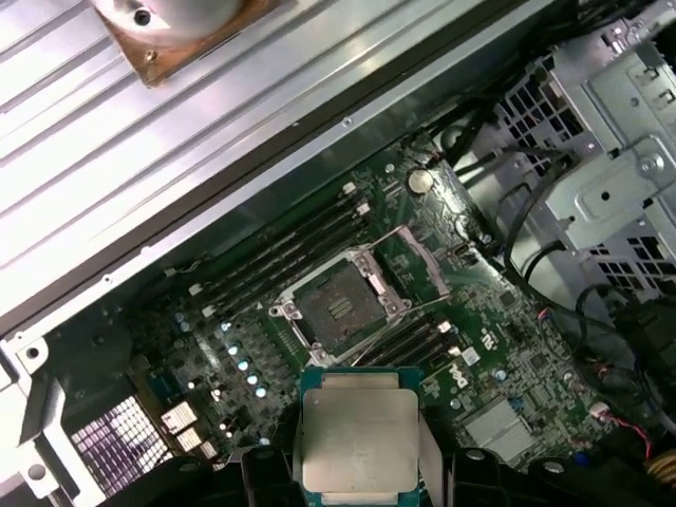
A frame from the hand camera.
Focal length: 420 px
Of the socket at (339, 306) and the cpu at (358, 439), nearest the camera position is the cpu.
